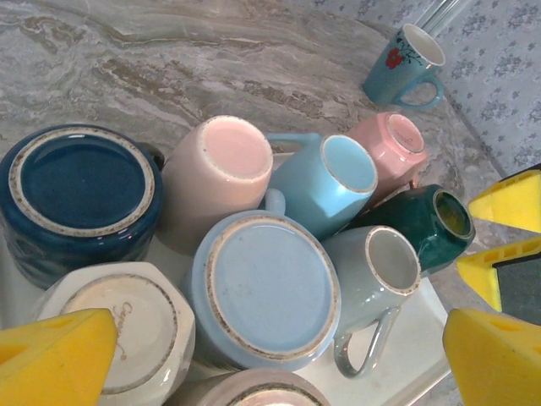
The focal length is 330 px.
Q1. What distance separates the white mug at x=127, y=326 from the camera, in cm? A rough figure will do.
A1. Approximately 14 cm.

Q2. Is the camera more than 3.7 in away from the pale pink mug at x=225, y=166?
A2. Yes.

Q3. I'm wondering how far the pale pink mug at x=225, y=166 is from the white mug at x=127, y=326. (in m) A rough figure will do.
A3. Approximately 0.11 m.

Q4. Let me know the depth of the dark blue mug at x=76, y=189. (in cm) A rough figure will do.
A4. Approximately 18 cm.

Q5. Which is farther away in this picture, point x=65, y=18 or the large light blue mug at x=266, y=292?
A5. Point x=65, y=18.

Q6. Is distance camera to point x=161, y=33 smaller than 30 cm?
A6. No.

